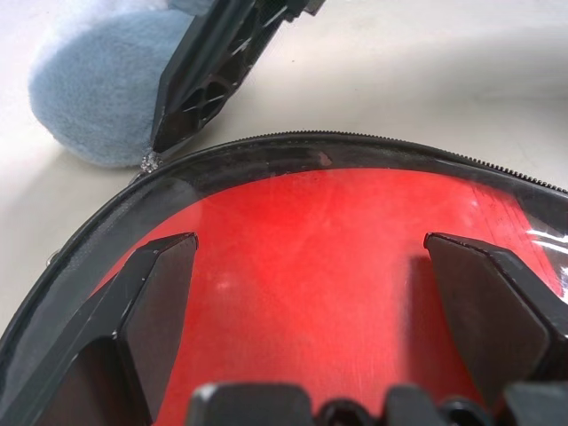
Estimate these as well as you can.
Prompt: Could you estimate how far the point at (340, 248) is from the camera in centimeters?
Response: Roughly 11.2 cm

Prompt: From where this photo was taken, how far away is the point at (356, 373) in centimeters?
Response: Roughly 9.0 cm

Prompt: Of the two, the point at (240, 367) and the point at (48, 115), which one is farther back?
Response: The point at (48, 115)

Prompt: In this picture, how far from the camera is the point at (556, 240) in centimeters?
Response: Roughly 10.5 cm

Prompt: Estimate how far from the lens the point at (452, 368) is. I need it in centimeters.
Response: Roughly 8.7 cm

